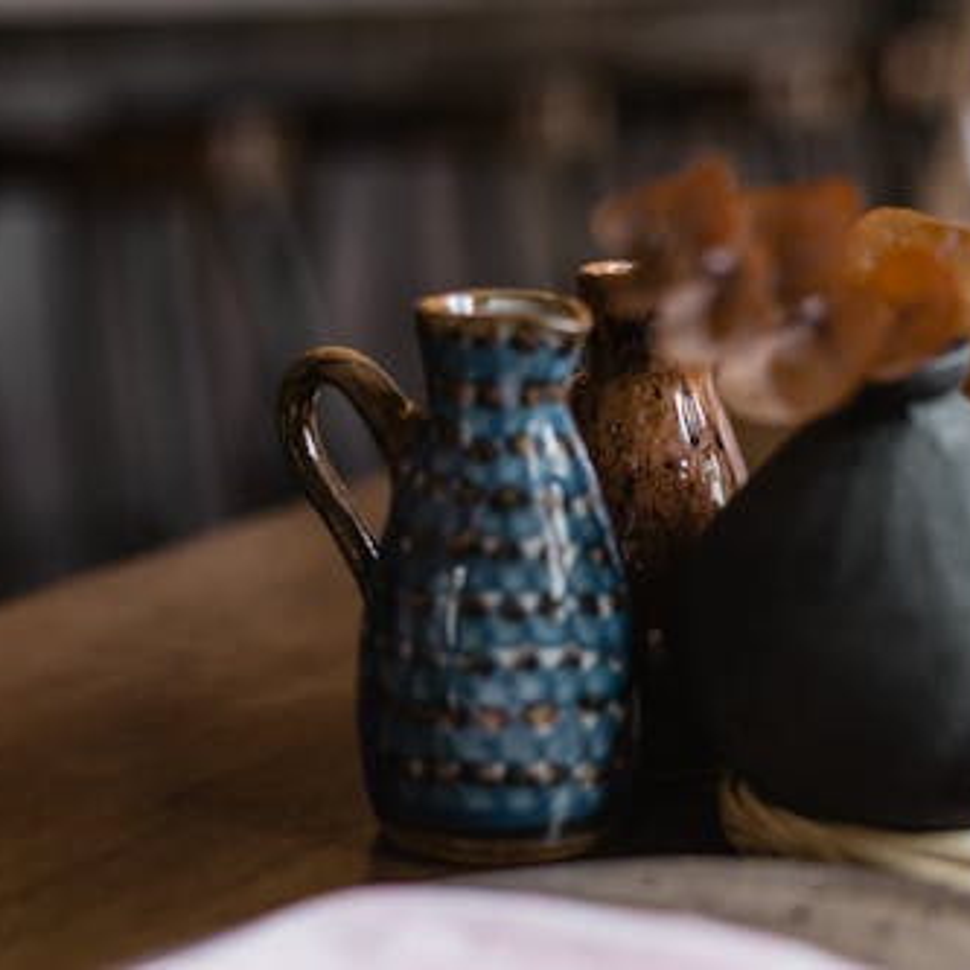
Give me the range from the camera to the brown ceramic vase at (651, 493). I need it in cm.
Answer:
83.5
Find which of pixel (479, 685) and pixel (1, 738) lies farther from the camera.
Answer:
pixel (1, 738)
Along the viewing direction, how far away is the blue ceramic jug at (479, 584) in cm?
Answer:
77.0
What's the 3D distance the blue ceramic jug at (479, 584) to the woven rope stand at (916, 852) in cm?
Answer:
12.6
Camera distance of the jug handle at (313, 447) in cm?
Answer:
84.2
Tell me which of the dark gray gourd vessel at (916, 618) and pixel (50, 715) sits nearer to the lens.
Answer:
dark gray gourd vessel at (916, 618)
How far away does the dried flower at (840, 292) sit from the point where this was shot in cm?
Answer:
74.2
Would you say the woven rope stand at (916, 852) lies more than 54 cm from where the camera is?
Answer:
Yes.
